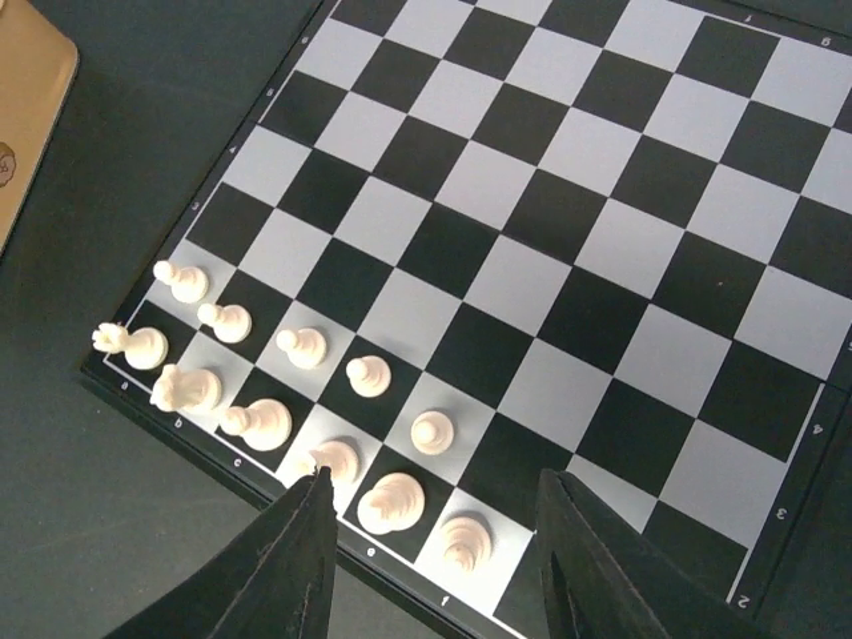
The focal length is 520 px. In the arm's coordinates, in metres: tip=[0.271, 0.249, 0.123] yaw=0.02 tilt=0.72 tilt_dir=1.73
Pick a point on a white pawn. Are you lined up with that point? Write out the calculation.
White pawn: at (188, 280)
Spot straight below the gripper: (468, 482)
Offset right in the image ≈ -0.114 m
Offset up in the image ≈ 0.080 m
Image right, in the arm's axes = (cos(yaw), sin(yaw)) = (cos(0.02), sin(0.02)) = (1.000, 0.020)
Image up, in the arm's axes = (-sin(yaw), cos(yaw)) = (-0.020, 1.000)
Move = offset right × image right + offset up × image up = -0.114 × (1.000, 0.020) + 0.080 × (-0.020, 1.000) = (-0.116, 0.078) m
Goal = tip + move = (0.271, 0.249) + (-0.116, 0.078) = (0.155, 0.327) m
Distance to move = √((-0.116)² + 0.078²) = 0.140 m
Lined up (within 0.02 m)? 0.140 ≥ 0.02, so no
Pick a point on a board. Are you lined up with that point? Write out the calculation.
Board: at (573, 209)
Spot straight below the gripper: (468, 482)
Offset right in the image ≈ 0.044 m
Offset up in the image ≈ 0.104 m
Image right, in the arm's axes = (cos(yaw), sin(yaw)) = (cos(0.02), sin(0.02)) = (1.000, 0.020)
Image up, in the arm's axes = (-sin(yaw), cos(yaw)) = (-0.020, 1.000)
Move = offset right × image right + offset up × image up = 0.044 × (1.000, 0.020) + 0.104 × (-0.020, 1.000) = (0.042, 0.105) m
Goal = tip + move = (0.271, 0.249) + (0.042, 0.105) = (0.313, 0.354) m
Distance to move = √(0.042² + 0.105²) = 0.113 m
Lined up (within 0.02 m)? 0.113 ≥ 0.02, so no
